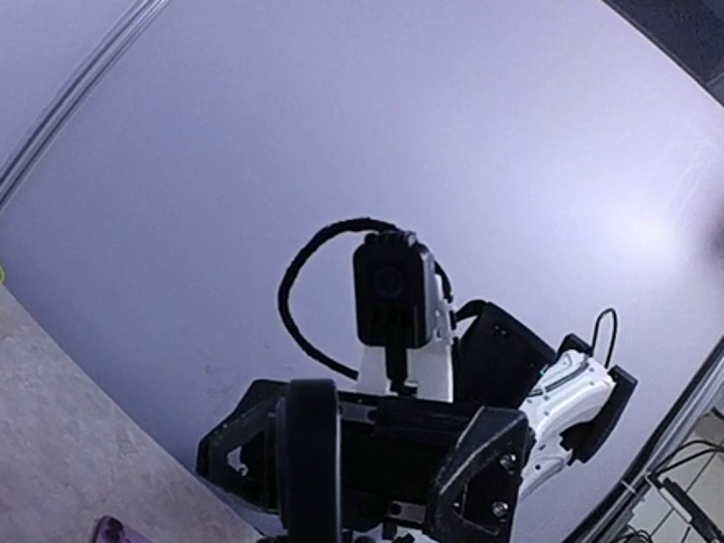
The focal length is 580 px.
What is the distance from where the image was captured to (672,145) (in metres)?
0.794

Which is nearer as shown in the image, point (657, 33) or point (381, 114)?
point (381, 114)

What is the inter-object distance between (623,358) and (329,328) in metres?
0.424

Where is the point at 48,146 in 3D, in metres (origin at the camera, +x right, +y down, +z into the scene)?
(-0.489, -0.199, 0.805)

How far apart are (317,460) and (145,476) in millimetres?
605

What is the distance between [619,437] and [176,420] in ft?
2.102

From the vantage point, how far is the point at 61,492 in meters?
0.451

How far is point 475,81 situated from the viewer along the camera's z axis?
80.2cm

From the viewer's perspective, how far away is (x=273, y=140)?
800 mm

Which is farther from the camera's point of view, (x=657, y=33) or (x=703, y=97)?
(x=657, y=33)

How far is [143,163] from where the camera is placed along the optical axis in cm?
80.1

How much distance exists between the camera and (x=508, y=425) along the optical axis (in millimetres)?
230

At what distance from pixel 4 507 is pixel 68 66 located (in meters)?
0.652

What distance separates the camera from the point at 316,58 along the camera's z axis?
807 millimetres

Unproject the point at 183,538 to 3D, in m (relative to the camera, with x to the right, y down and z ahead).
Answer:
(-0.182, 0.281, 0.541)

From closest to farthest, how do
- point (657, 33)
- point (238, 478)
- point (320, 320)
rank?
point (238, 478)
point (320, 320)
point (657, 33)

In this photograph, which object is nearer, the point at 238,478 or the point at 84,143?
the point at 238,478

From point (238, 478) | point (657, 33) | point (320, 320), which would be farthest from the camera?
point (657, 33)

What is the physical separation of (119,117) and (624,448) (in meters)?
0.902

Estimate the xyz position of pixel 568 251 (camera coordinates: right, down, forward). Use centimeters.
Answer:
(29.2, -2.8, 78.6)

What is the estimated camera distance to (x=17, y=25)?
0.608 m

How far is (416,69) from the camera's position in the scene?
0.804 metres

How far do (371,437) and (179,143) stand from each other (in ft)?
2.141
